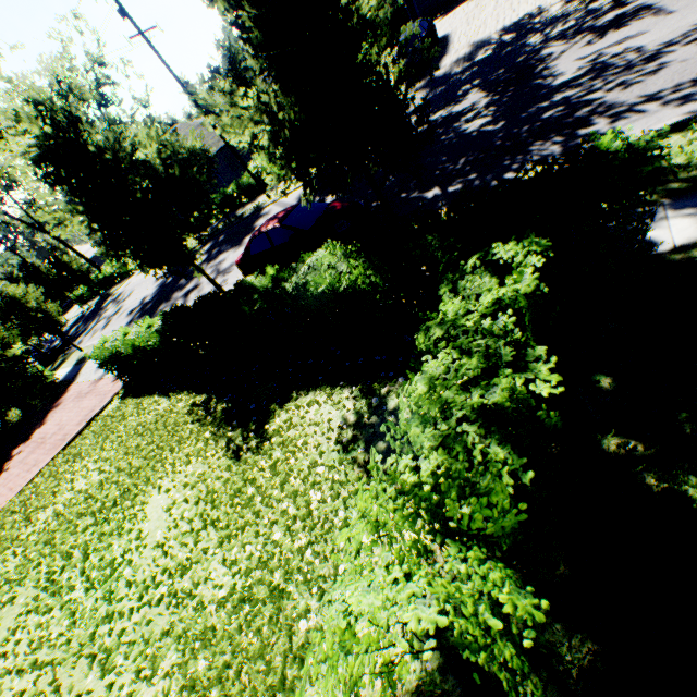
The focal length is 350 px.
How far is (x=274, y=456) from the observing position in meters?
5.61

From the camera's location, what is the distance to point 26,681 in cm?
488

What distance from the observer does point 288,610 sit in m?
3.72

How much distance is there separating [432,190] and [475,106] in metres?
5.01

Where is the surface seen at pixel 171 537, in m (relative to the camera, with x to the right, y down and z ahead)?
(-2.79, 2.98, 5.49)

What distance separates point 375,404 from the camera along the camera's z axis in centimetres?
537

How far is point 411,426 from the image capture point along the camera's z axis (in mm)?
2848

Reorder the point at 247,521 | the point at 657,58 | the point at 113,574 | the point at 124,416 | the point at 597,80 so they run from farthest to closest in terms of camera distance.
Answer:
the point at 124,416
the point at 597,80
the point at 657,58
the point at 113,574
the point at 247,521

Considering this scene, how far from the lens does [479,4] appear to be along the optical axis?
19.9 meters

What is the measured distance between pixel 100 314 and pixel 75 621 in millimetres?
34465

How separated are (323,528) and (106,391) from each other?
14697mm

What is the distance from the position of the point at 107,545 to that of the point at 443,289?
281 inches

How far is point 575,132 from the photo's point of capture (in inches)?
299

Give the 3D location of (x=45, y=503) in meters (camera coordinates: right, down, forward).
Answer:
(-7.99, 4.09, 9.18)

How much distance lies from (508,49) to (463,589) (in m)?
18.9

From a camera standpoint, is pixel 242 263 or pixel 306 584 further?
pixel 242 263

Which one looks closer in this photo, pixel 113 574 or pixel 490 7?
pixel 113 574

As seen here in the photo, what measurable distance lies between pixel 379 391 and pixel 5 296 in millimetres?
27053

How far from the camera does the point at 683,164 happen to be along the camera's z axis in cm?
521

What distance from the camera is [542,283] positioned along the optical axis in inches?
124

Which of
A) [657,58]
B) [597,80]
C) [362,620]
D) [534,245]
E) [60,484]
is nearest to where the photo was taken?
[362,620]

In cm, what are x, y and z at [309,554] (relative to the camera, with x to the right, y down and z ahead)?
(-44, 234, 396)

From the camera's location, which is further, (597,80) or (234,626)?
(597,80)
